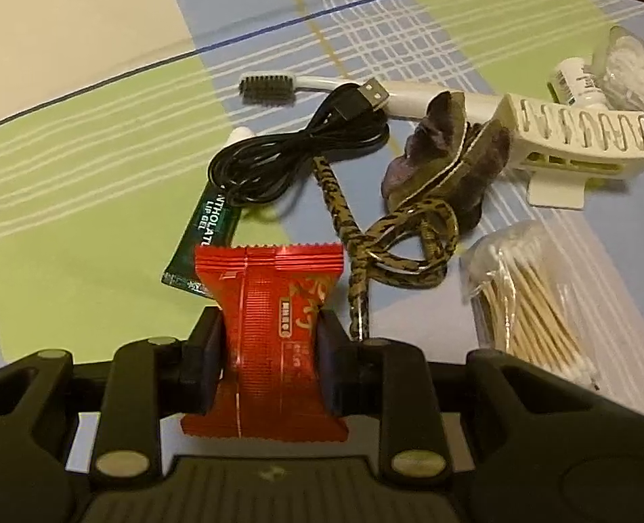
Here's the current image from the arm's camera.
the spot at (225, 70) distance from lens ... 262 millimetres
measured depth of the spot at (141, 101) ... 252 millimetres
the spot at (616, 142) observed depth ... 212 millimetres
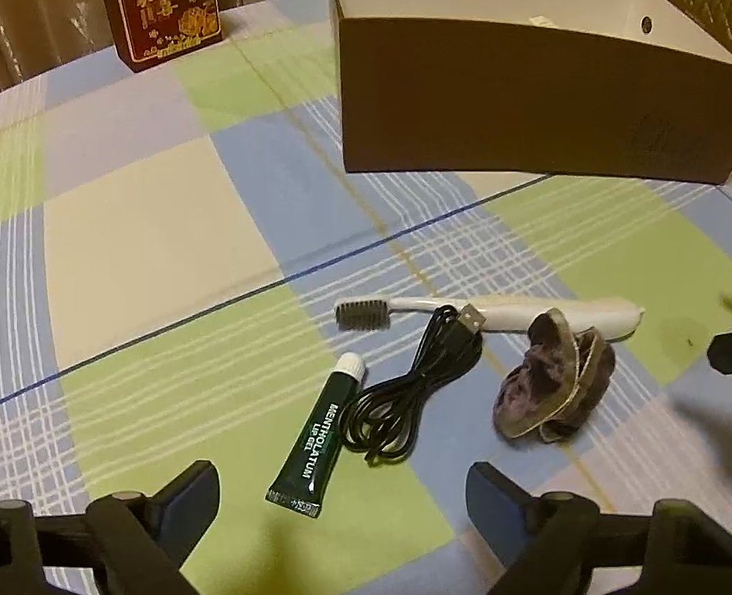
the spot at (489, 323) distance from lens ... 282 millimetres
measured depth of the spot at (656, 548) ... 71 millimetres
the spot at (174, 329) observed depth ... 286 millimetres
